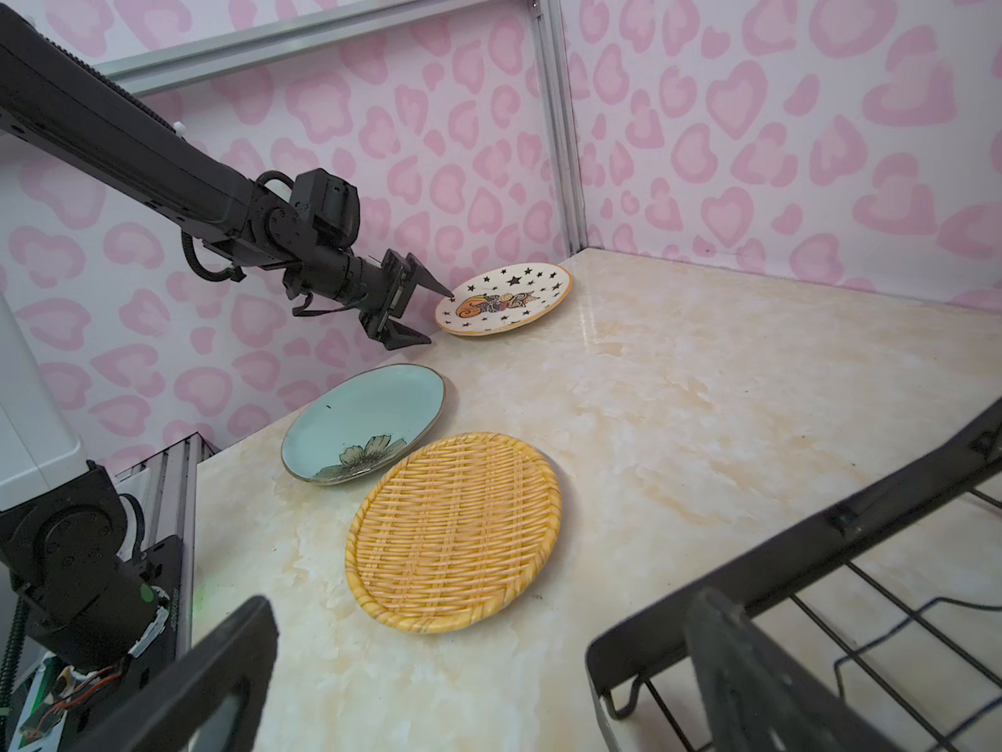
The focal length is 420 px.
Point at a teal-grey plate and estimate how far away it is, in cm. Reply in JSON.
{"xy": [370, 418], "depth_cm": 50.9}
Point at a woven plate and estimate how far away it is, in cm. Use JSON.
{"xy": [458, 521], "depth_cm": 35.2}
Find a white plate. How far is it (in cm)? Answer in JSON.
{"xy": [508, 296], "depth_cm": 68.4}
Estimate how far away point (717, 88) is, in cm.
52.4
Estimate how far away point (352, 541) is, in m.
0.34
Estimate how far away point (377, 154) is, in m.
0.63
